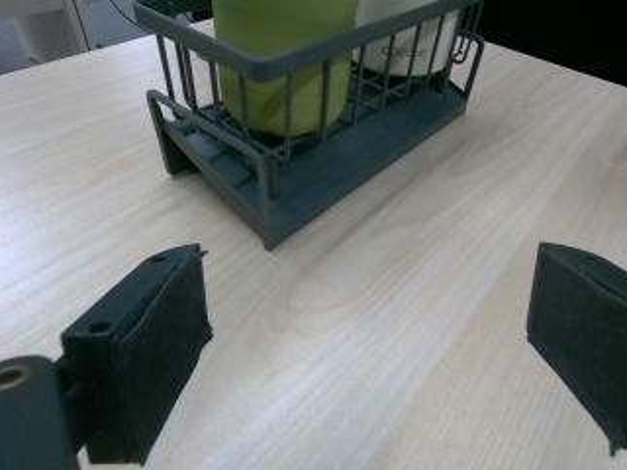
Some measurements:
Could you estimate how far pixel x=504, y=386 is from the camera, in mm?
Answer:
184 millimeters from the camera.
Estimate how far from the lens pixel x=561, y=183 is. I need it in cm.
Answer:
The depth is 29.6 centimeters.
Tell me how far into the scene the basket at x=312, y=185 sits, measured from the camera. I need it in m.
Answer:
About 0.252 meters.
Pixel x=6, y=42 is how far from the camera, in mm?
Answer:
I'd say 1984 millimeters.
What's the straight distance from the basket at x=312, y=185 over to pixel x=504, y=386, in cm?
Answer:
My estimate is 14.6 centimeters.
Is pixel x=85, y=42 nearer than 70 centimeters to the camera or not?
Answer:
No
